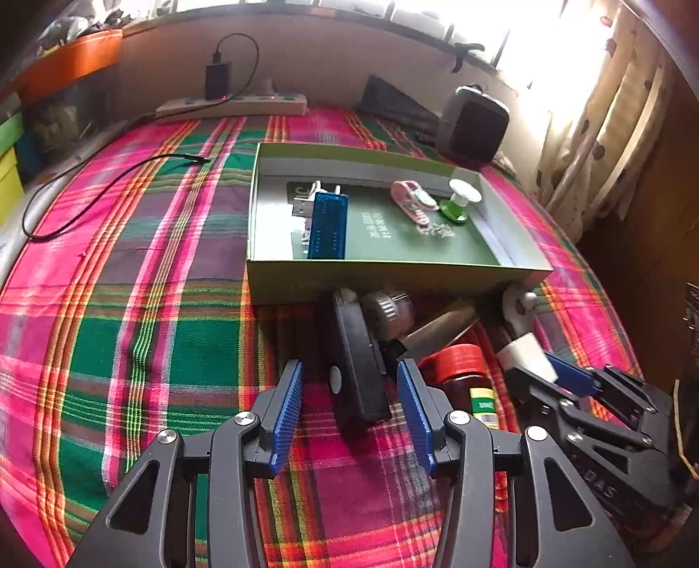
From where this photo was taken, how far away is the point at column 181, row 265? Report lengths in inches.
=> 5.8
Next, the distance between the point at column 554, row 357 and the point at column 181, row 265. Report lengths in inches.
=> 10.3
Based on this photo, what's the distance between the point at column 190, row 144 and the point at column 230, row 146? Report lengths in inches.
=> 2.3
Tell me the distance between the camera and the point at column 554, row 357. Report lengths in inches.
=> 5.8
